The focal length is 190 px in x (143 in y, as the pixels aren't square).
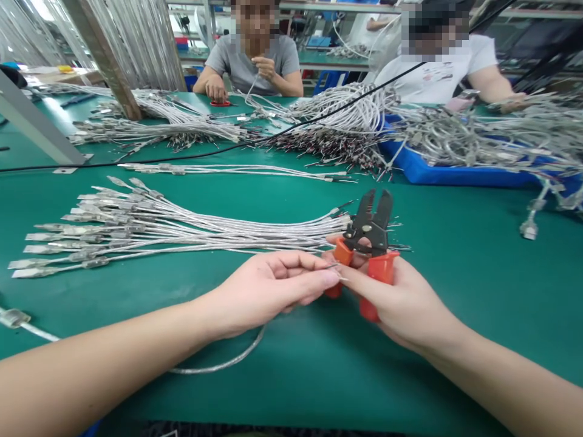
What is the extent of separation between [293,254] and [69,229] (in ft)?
1.11

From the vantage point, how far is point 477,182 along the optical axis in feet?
1.58

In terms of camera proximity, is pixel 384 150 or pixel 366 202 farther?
pixel 384 150

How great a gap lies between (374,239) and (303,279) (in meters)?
0.08

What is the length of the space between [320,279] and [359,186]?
0.36m

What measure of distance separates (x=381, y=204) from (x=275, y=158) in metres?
0.40

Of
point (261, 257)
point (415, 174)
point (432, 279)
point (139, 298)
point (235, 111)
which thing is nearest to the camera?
point (261, 257)

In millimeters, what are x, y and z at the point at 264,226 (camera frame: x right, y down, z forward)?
(-47, 18, 315)

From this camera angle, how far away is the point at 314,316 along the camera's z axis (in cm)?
24.4

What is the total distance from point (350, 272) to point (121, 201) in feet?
1.24

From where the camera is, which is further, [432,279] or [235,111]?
[235,111]

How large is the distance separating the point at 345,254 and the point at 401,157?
46.0 centimetres

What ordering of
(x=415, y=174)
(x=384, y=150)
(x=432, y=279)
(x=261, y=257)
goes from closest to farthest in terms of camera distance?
(x=261, y=257)
(x=432, y=279)
(x=415, y=174)
(x=384, y=150)

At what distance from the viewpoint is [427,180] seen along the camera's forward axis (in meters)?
0.49

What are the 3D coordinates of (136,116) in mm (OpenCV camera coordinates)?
(-505, -449, 518)

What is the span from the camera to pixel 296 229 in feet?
1.04

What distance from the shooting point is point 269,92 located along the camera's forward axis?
3.022 ft

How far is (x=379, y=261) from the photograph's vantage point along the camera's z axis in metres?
0.19

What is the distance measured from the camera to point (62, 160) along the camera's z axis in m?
0.31

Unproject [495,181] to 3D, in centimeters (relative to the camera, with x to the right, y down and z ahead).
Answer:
(40.9, -10.4, 48.4)

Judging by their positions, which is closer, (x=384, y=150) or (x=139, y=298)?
(x=139, y=298)

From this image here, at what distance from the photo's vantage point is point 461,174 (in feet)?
1.56

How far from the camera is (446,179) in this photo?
48.2 centimetres
